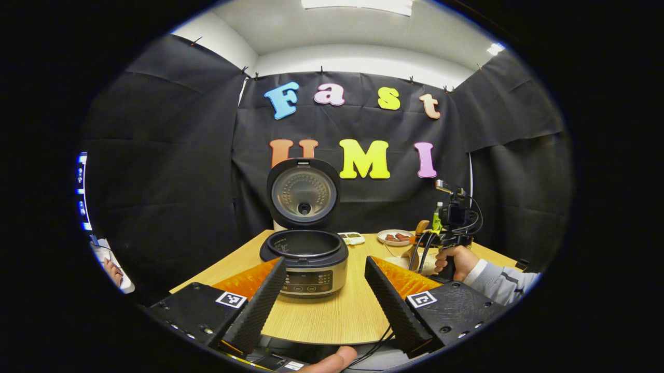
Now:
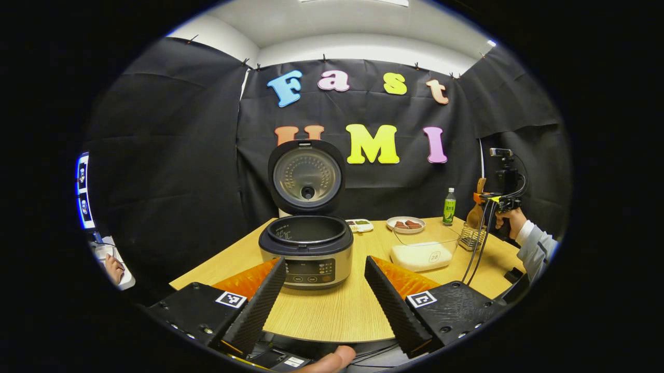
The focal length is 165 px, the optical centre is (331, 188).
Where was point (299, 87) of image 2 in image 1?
[295, 99]
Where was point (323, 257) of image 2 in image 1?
[321, 269]
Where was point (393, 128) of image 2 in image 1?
[385, 144]
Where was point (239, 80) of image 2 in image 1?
[237, 88]
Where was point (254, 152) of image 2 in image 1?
[249, 164]
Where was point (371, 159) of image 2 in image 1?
[363, 174]
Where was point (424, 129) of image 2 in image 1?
[415, 145]
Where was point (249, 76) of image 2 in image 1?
[247, 85]
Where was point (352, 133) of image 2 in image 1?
[345, 149]
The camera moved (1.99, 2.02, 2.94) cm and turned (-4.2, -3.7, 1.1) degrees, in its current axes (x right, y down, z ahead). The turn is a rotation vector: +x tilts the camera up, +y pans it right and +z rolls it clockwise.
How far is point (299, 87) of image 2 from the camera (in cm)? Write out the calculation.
In image 1: (295, 99)
Lens distortion: too large to triangulate
Depth by eye ≈ 96.3 cm
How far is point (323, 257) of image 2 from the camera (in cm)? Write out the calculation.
In image 1: (321, 269)
Lens distortion: too large to triangulate
Depth by eye ≈ 29.7 cm
